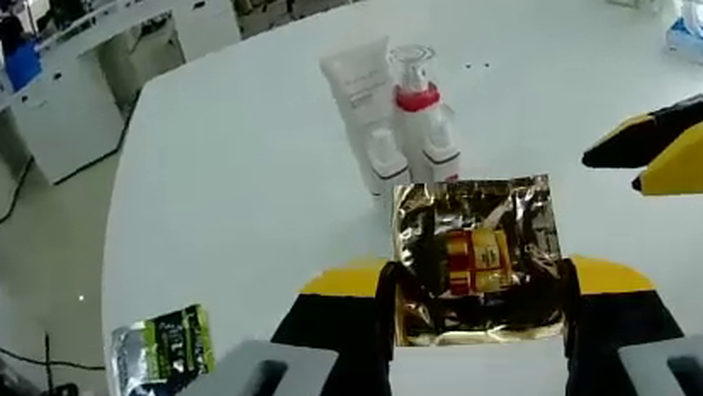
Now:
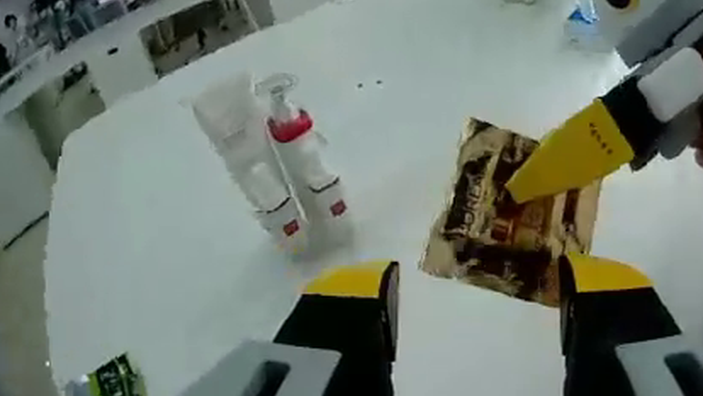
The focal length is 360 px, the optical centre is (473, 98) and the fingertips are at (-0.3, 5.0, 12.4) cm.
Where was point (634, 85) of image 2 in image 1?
out of view
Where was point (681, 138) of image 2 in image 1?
out of view
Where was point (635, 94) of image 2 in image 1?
out of view
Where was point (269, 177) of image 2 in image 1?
[391, 143]
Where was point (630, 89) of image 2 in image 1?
out of view
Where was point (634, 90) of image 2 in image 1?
out of view
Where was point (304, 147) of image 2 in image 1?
[435, 118]
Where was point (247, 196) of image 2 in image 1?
[359, 159]
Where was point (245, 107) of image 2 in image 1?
[378, 72]
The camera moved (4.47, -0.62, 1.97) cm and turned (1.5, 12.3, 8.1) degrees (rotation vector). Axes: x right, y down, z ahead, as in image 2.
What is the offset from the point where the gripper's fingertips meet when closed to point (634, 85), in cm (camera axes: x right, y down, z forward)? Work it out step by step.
Same point in image 1: out of view, so can't triangulate
Depth ≈ 13.0 cm
Right of the camera ≈ 6.3 cm
Down from the camera ≈ -0.5 cm
From the fingertips = (right, down, depth) - fingertips = (6.3, -0.5, 13.0) - (-0.3, 5.0, 12.4) = (6.6, -5.5, 0.6) cm
Would the fingertips close on that exact spot? no
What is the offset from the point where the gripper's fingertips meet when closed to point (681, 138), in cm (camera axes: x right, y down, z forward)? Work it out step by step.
Same point in image 1: out of view, so can't triangulate
Depth ≈ 14.8 cm
Right of the camera ≈ 9.8 cm
Down from the camera ≈ 1.9 cm
From the fingertips = (right, down, depth) - fingertips = (9.8, 1.9, 14.8) - (-0.3, 5.0, 12.4) = (10.1, -3.1, 2.4) cm
Would the fingertips close on that exact spot? no
